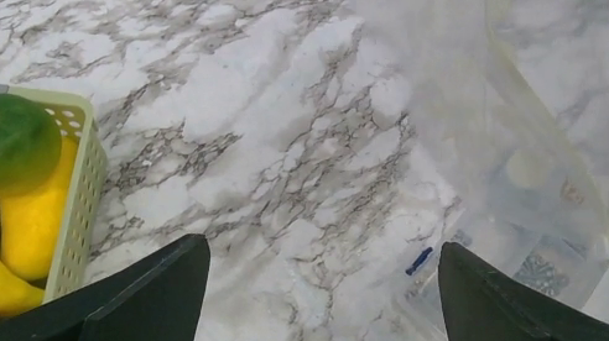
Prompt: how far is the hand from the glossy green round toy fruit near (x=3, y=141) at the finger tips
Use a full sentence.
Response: From the end effector fingertips to the glossy green round toy fruit near (x=3, y=141) it is 28.8 cm.

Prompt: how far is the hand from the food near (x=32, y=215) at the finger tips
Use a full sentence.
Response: From the end effector fingertips to the food near (x=32, y=215) it is 31.0 cm.

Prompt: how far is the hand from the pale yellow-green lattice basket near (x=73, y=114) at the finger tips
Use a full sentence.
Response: From the end effector fingertips to the pale yellow-green lattice basket near (x=73, y=114) it is 32.0 cm.

